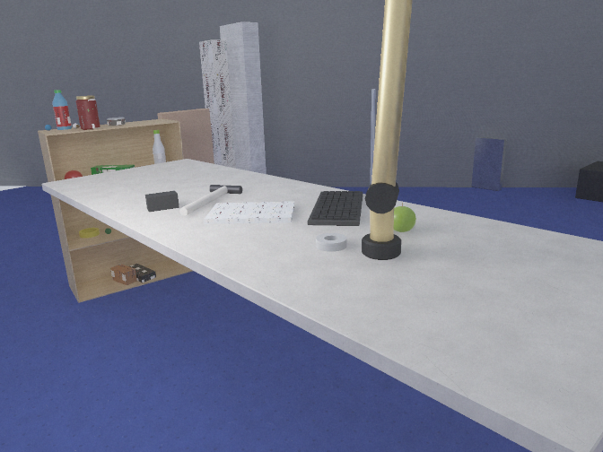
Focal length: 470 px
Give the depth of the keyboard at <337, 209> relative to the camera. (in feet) 4.1 feet.
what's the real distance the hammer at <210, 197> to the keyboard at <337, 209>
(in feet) 1.4 feet.
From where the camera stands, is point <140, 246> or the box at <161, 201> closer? The box at <161, 201>.
